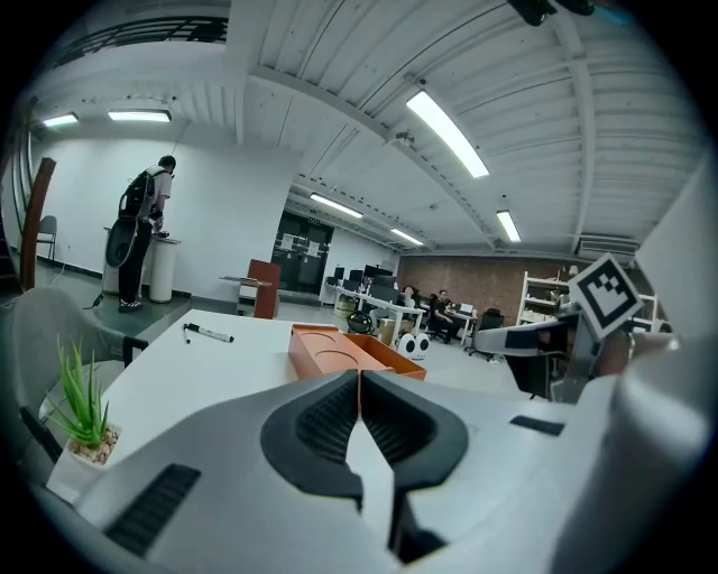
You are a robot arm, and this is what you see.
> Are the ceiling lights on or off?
On
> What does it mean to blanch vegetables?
Boil briefly, then cool in ice water
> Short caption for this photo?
Gripper over a white table in an office
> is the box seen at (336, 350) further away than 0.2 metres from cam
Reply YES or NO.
YES
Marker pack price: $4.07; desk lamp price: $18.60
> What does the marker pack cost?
$4.07
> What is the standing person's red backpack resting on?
The backpack is black, not red, and it's being worn on the person's back.
